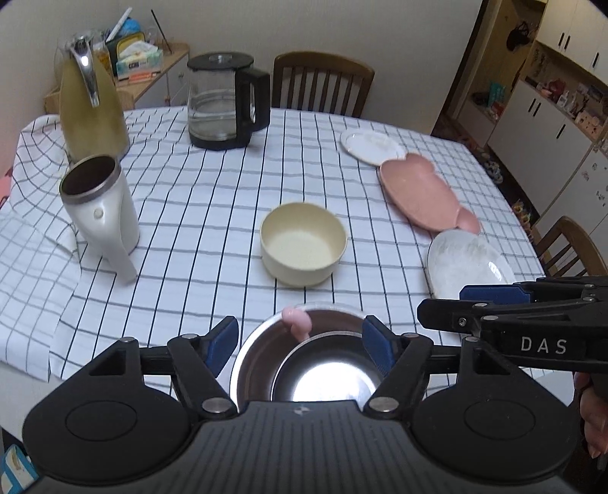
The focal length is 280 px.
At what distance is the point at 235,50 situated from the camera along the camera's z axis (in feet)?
3.194

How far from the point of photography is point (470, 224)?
0.468 meters

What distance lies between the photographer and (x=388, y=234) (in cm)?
44.7

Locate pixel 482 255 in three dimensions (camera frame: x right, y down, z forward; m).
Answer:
(0.320, 0.004, 0.430)

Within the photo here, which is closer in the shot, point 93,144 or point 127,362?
point 127,362

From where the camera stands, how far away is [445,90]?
1127 mm

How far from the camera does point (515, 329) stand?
0.329ft

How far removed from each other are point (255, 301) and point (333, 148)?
1.248 feet

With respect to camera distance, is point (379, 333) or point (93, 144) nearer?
point (379, 333)

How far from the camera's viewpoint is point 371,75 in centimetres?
103.8

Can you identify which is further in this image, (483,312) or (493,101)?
(493,101)

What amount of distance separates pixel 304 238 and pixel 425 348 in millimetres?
331

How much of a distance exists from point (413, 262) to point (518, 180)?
7.460 feet

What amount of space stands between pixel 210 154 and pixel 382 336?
0.495 meters

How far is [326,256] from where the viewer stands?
0.397 meters

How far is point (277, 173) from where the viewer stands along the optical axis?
19.50 inches

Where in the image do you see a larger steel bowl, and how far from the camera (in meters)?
(258, 350), 0.267 meters

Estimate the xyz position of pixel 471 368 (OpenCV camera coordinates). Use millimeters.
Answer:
(51, 34, 69)

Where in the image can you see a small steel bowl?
(327,376)
